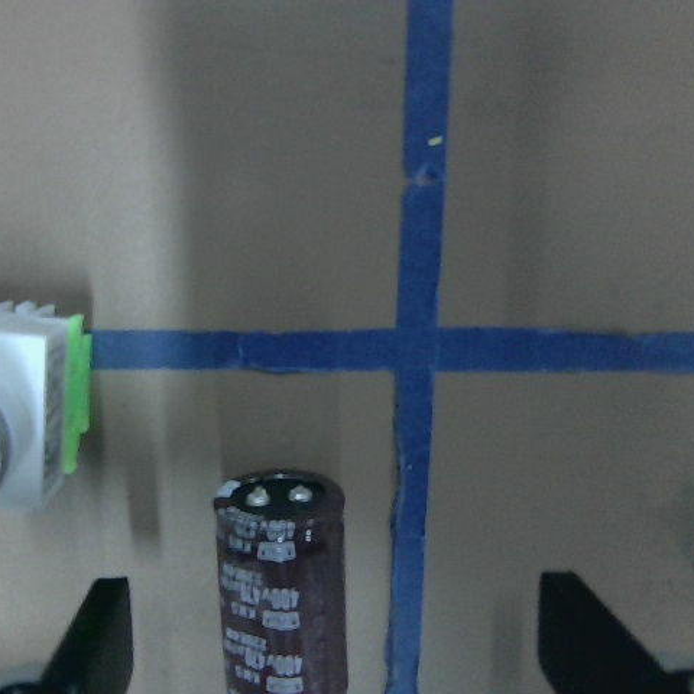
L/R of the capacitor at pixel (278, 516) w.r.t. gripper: left
